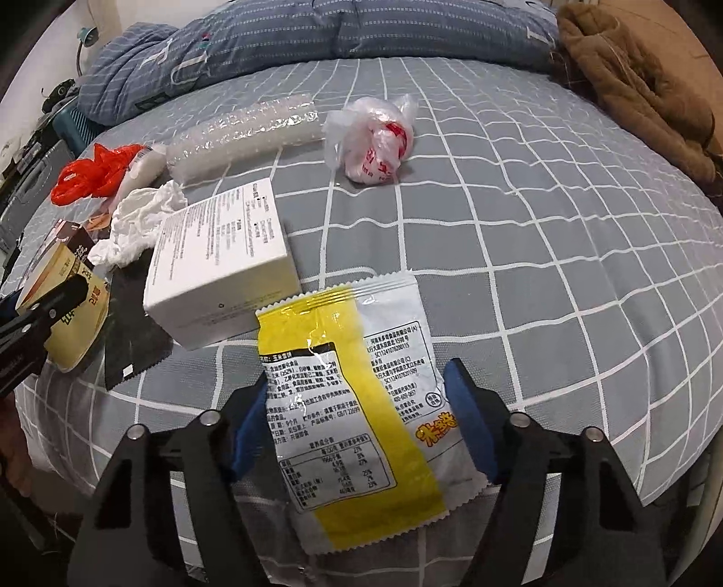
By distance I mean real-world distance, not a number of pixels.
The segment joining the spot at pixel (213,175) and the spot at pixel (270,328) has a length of 18.4 cm.
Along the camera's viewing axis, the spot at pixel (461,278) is 14.4 cm out.
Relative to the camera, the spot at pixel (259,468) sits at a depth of 9.2 cm.
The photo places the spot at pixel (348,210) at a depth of 17.1 cm.
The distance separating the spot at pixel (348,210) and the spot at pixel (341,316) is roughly 8.6 cm.
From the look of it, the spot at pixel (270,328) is 10.8 cm from the camera.
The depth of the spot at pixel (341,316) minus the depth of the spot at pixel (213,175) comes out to -9.4 cm.
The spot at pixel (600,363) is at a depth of 10.7 cm.
